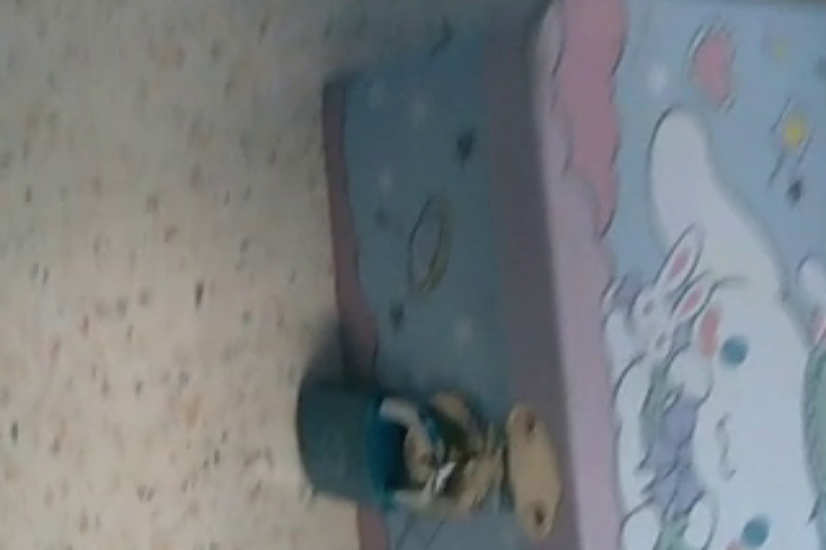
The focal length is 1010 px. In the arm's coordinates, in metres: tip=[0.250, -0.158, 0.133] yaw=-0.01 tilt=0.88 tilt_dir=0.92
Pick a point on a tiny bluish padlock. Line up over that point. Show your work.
Tiny bluish padlock: at (370, 448)
Where the gripper would land: (6, 427)
Offset right in the picture ~ 0.066 m
Offset up in the picture ~ -0.004 m
Picture right, in the arm's axes = (cos(yaw), sin(yaw)) = (cos(-0.01), sin(-0.01)) = (1.000, -0.010)
Picture up, in the arm's axes = (-sin(yaw), cos(yaw)) = (0.010, 1.000)
Move = offset right * picture right + offset up * picture up = 0.066 * (1.000, -0.010) + (-0.004) * (0.010, 1.000) = (0.066, -0.005) m
New position = tip + move = (0.250, -0.158) + (0.066, -0.005) = (0.316, -0.163) m
Distance to move = sqrt(0.066**2 + (-0.005)**2) = 0.066 m
Lined up before the move (within 0.02 m)? 0.066 >= 0.02, so no
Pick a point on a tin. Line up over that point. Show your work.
Tin: at (700, 357)
Where the gripper would land: (6, 427)
Offset right in the picture ~ 0.107 m
Offset up in the picture ~ 0.014 m
Picture right, in the arm's axes = (cos(yaw), sin(yaw)) = (cos(-0.01), sin(-0.01)) = (1.000, -0.010)
Picture up, in the arm's axes = (-sin(yaw), cos(yaw)) = (0.010, 1.000)
Move = offset right * picture right + offset up * picture up = 0.107 * (1.000, -0.010) + 0.014 * (0.010, 1.000) = (0.107, 0.013) m
New position = tip + move = (0.250, -0.158) + (0.107, 0.013) = (0.357, -0.145) m
Distance to move = sqrt(0.107**2 + 0.013**2) = 0.108 m
Lined up before the move (within 0.02 m)? 0.108 >= 0.02, so no
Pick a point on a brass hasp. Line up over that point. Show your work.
Brass hasp: at (533, 466)
Where the gripper would land: (6, 427)
Offset right in the picture ~ 0.074 m
Offset up in the picture ~ -0.005 m
Picture right, in the arm's axes = (cos(yaw), sin(yaw)) = (cos(-0.01), sin(-0.01)) = (1.000, -0.010)
Picture up, in the arm's axes = (-sin(yaw), cos(yaw)) = (0.010, 1.000)
Move = offset right * picture right + offset up * picture up = 0.074 * (1.000, -0.010) + (-0.005) * (0.010, 1.000) = (0.074, -0.006) m
New position = tip + move = (0.250, -0.158) + (0.074, -0.006) = (0.324, -0.164) m
Distance to move = sqrt(0.074**2 + (-0.006)**2) = 0.074 m
Lined up before the move (within 0.02 m)? 0.074 >= 0.02, so no
